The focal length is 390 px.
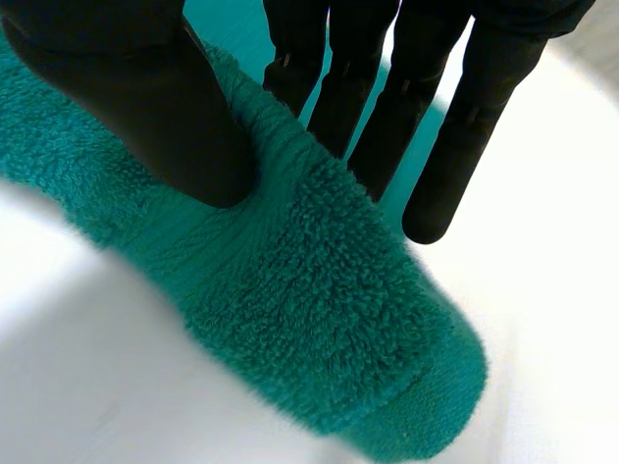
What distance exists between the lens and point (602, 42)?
0.482 meters

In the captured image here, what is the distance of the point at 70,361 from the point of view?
0.115m

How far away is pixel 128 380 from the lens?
120 mm

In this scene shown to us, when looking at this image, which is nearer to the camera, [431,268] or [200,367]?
[200,367]

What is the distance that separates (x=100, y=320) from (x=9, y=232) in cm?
4.0

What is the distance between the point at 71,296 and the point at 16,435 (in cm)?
3.9

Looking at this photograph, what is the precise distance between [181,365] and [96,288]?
0.124 feet

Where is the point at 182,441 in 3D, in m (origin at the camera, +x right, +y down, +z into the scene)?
(-0.039, 0.065, 0.119)

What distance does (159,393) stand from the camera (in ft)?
0.400

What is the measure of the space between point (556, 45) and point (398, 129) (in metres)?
0.494

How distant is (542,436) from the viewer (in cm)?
17.8

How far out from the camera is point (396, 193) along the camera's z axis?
21.4 centimetres

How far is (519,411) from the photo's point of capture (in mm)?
179

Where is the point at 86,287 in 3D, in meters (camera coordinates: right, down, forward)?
(-0.073, 0.018, 0.124)

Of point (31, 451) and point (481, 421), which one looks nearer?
point (31, 451)

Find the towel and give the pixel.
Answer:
(308,323)

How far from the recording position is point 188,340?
0.432 feet
